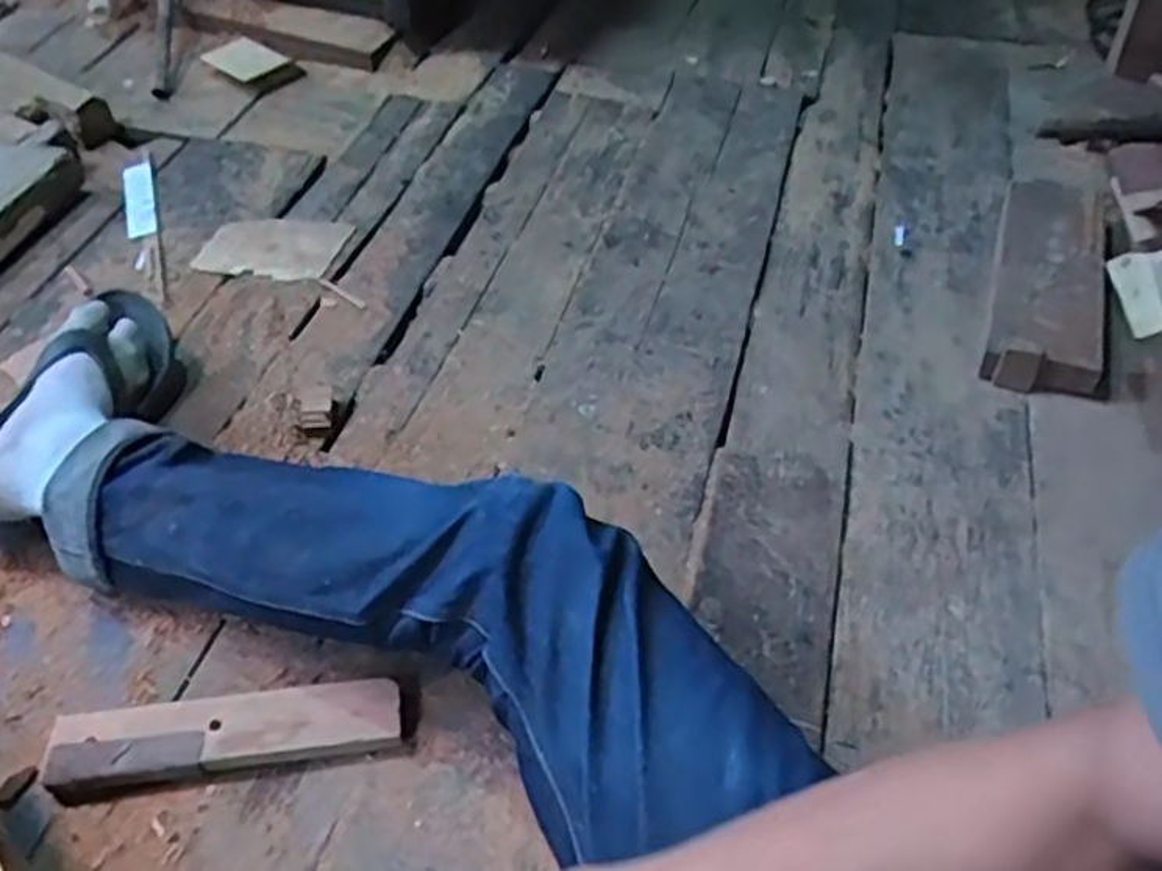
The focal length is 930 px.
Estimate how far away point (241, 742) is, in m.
0.670
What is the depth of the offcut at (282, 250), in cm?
109.6
